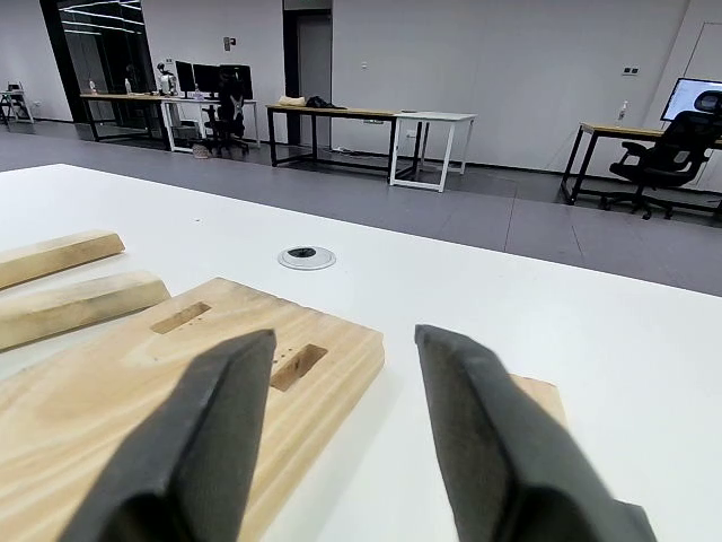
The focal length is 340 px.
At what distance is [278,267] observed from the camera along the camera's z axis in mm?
327

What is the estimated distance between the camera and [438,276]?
1.071ft

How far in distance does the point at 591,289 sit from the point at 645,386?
124 mm

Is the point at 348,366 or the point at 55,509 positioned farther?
the point at 348,366

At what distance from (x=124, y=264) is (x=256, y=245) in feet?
0.395

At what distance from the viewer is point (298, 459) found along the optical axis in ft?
0.463

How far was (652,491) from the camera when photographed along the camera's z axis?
15.6 centimetres

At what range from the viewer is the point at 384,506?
0.142 metres

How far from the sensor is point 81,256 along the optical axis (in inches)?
12.07

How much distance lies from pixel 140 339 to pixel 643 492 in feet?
0.839

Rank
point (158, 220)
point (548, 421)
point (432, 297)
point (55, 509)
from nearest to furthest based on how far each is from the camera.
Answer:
1. point (548, 421)
2. point (55, 509)
3. point (432, 297)
4. point (158, 220)

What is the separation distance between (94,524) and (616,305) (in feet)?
1.177

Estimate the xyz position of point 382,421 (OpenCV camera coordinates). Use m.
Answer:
(0.013, 0.064, 0.175)

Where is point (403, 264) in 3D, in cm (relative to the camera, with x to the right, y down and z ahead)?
(4.7, -3.2, 34.1)

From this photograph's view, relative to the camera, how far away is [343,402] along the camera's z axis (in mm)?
169

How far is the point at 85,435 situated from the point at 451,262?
1.021 feet

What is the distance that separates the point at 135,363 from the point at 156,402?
32mm

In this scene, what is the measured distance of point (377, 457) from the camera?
0.159 metres

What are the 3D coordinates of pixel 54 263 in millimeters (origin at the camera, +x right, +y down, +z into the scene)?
(-256, -29, 289)

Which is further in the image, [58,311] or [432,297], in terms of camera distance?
[432,297]

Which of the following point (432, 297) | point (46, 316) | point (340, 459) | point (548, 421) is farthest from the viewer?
point (432, 297)

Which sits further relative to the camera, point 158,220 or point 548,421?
point 158,220

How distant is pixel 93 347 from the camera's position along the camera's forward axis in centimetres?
17.2
